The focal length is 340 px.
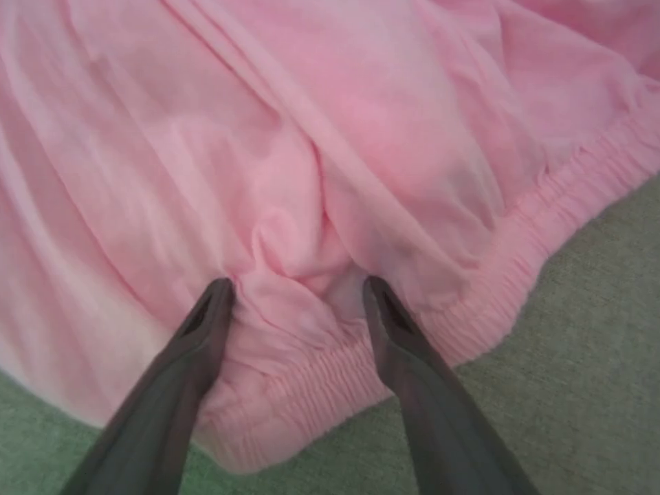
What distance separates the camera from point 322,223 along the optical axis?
0.10m

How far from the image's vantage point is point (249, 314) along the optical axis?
3.76 inches

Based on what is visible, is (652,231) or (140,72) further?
(652,231)

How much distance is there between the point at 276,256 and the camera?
0.320 feet

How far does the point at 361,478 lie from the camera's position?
0.10m

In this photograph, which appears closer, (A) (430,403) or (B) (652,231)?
(A) (430,403)

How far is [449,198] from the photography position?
0.10m

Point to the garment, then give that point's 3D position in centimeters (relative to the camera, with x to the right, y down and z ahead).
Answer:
(287, 137), at (-1.3, -3.3, 10.2)

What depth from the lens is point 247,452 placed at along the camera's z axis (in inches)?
3.55

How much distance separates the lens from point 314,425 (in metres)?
0.09

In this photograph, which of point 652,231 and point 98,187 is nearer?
point 98,187

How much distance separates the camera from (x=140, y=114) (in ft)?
0.34

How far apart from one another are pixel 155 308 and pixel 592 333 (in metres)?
0.15

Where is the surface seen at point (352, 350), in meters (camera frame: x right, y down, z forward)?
(0.006, 0.029, 0.097)

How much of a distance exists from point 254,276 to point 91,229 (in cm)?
5.1

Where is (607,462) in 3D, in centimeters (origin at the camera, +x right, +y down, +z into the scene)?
(9.0, 7.0, 11.1)

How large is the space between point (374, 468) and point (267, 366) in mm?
45
